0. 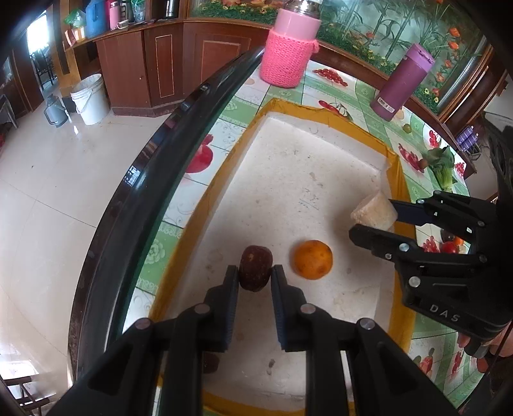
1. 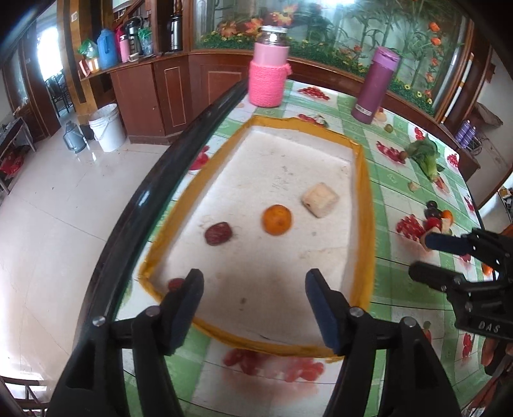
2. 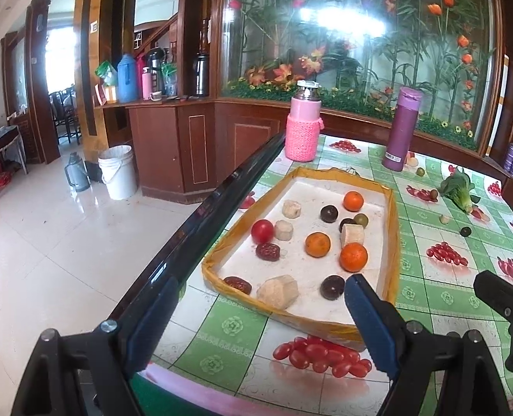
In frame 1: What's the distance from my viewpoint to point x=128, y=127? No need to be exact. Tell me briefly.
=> About 126 centimeters.
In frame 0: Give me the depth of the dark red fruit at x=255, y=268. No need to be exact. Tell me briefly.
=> Roughly 11 centimeters from the viewpoint.
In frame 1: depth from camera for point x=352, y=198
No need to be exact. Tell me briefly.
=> Somewhere near 25 centimeters.
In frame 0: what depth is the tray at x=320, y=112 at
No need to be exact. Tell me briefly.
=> 20 centimeters from the camera.
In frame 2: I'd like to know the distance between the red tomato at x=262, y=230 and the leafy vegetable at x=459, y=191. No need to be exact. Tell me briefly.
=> Around 50 centimeters, point to point.
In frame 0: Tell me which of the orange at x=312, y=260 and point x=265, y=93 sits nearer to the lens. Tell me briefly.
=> the orange at x=312, y=260
